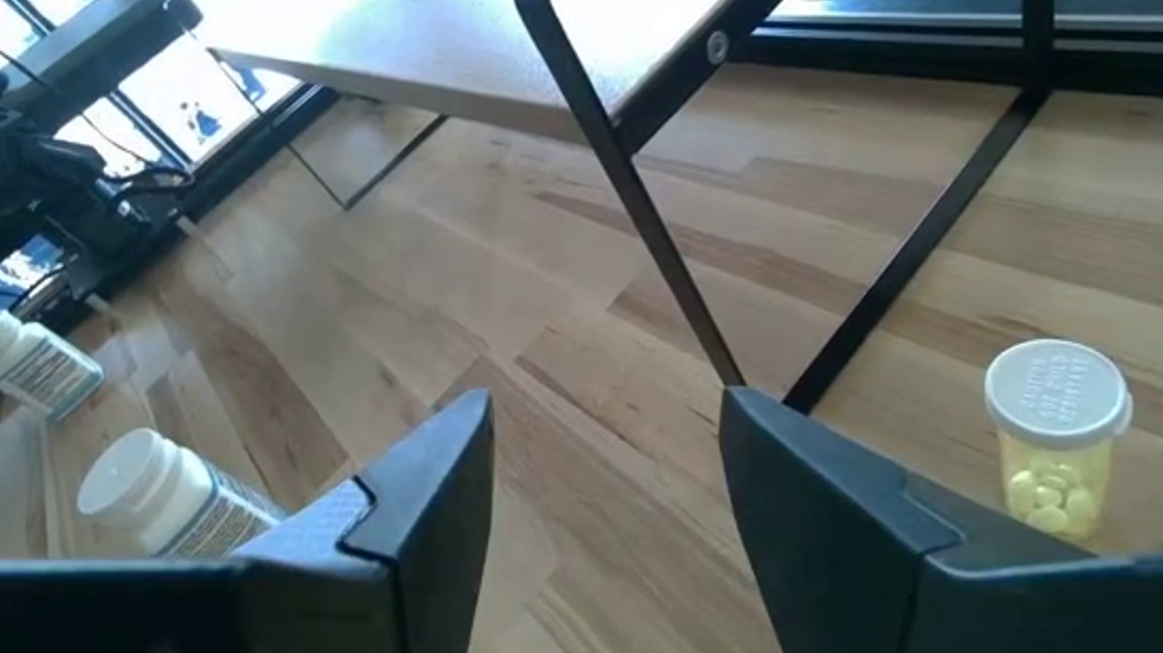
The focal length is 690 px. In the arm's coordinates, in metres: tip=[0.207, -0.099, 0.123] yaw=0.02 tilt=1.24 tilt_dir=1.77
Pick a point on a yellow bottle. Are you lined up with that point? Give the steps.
Yellow bottle: at (1055, 389)
Going straight down, the gripper lands: below the picture
Offset right in the picture ≈ 0.080 m
Offset up in the picture ≈ 0.035 m
Picture right, in the arm's axes = (cos(yaw), sin(yaw)) = (cos(0.02), sin(0.02)) = (1.000, 0.020)
Picture up, in the arm's axes = (-sin(yaw), cos(yaw)) = (-0.020, 1.000)
Move = offset right × picture right + offset up × picture up = 0.080 × (1.000, 0.020) + 0.035 × (-0.020, 1.000) = (0.079, 0.037) m
New position = tip + move = (0.207, -0.099) + (0.079, 0.037) = (0.286, -0.062) m
Length of the move = √(0.079² + 0.037²) = 0.087 m
Lined up (within 0.02 m)? 0.087 ≥ 0.02, so no
